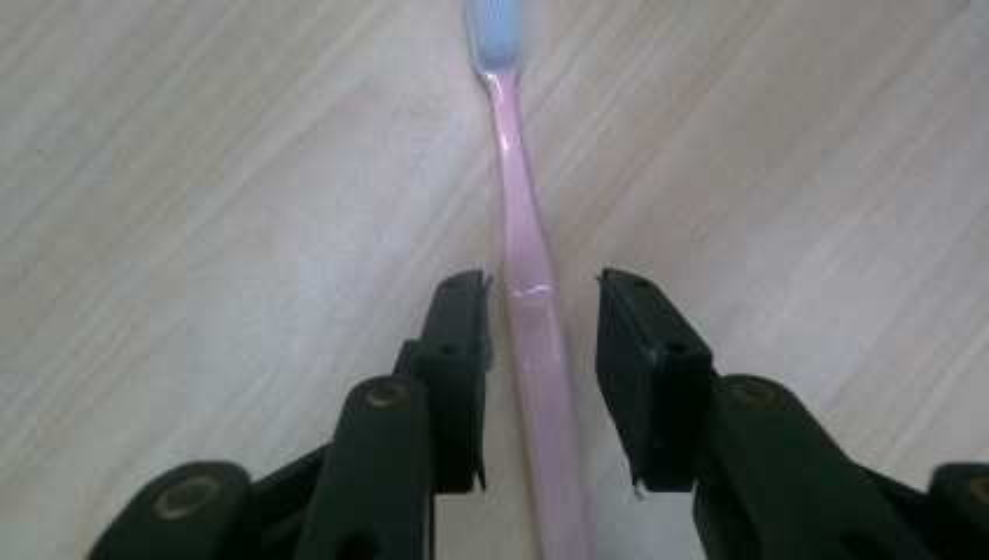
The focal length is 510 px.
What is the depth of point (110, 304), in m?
0.124
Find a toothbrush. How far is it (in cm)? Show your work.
Location: (553, 472)
Opposite edges: (508, 282), (552, 275)
Size in pixels = √((552 − 508)² + (282 − 275)²) = 45 px
Physical size ≈ 1.2 cm
Depth = focal length × physical size ÷ size in pixels = 510 × 1.2 ÷ 45 = 13.6 cm
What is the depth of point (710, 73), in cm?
13.4
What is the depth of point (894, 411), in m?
0.141
